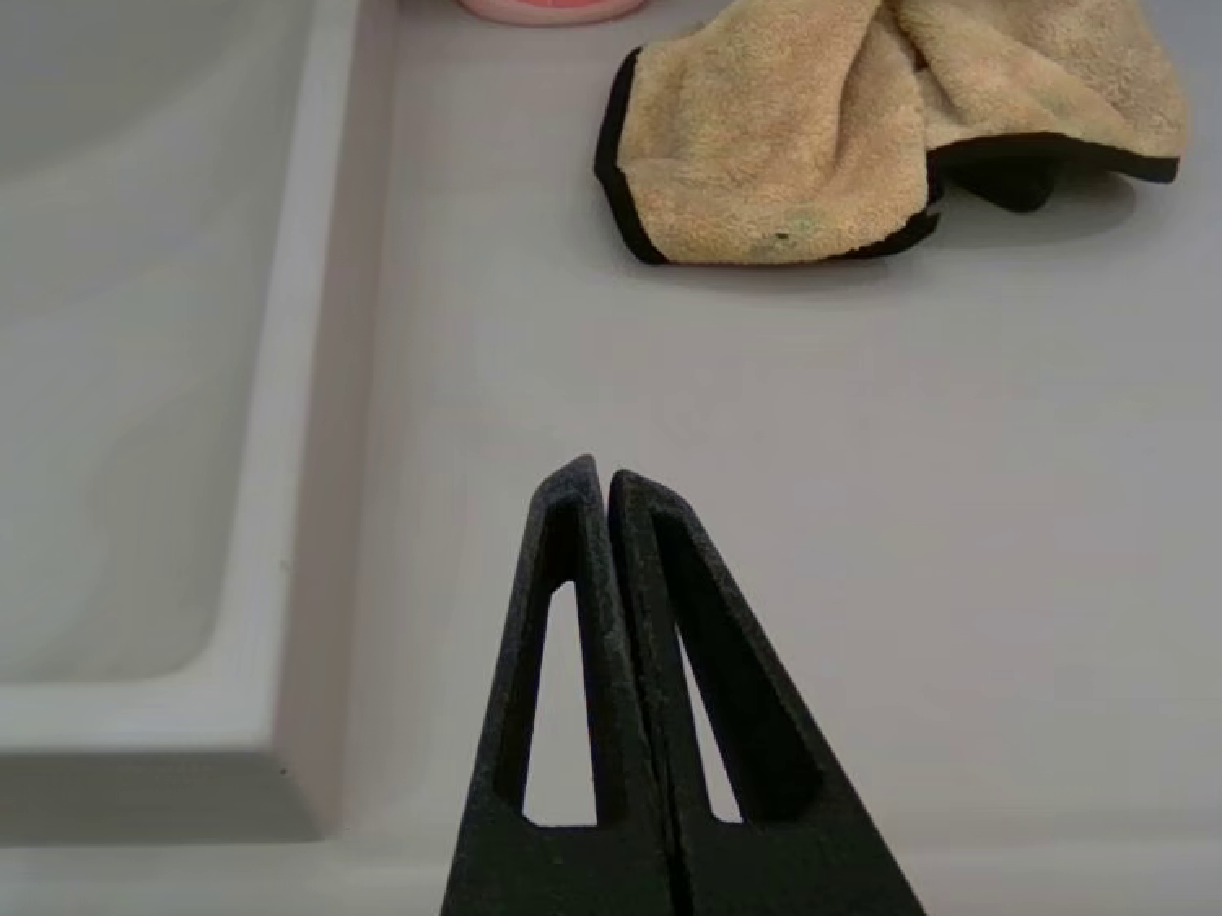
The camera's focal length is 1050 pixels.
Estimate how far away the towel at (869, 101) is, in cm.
32.9
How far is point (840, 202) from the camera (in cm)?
31.4
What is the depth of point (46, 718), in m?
0.201
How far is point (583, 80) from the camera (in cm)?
38.5
